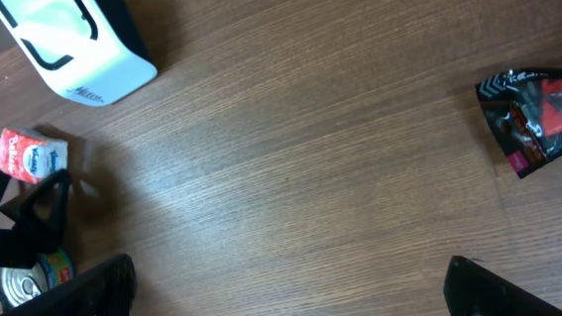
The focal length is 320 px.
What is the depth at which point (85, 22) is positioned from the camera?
0.904ft

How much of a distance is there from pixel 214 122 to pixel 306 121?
0.093 metres

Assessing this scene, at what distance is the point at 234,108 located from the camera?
31.6 cm

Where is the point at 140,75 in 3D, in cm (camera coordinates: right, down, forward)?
(-13.8, -8.1, 31.8)

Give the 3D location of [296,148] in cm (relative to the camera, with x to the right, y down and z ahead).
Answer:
(1.5, -0.9, 30.0)

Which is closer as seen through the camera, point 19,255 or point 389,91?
point 389,91

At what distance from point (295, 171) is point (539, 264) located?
21.2 cm

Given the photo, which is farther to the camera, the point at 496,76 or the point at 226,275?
the point at 226,275

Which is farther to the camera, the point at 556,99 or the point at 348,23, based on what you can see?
the point at 348,23

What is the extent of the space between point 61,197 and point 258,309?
0.237 meters

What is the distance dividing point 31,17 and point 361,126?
30.3 centimetres

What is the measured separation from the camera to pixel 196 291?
334 mm

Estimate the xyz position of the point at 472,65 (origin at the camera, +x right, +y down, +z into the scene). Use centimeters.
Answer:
(15.8, -7.6, 25.7)

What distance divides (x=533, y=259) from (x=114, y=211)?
40.1 cm

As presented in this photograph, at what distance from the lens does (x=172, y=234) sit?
1.114 ft

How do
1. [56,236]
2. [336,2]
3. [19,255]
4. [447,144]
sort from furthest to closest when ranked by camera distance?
[56,236]
[19,255]
[336,2]
[447,144]

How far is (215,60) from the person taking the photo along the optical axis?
32.0 centimetres

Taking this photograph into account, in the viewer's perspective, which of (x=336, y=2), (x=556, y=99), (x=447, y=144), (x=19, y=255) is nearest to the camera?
(x=556, y=99)

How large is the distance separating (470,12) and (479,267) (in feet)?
0.831

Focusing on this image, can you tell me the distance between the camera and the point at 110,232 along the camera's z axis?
0.361 m

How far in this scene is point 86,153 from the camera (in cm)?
36.7

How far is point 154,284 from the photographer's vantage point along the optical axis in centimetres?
34.8

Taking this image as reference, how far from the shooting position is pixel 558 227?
245mm
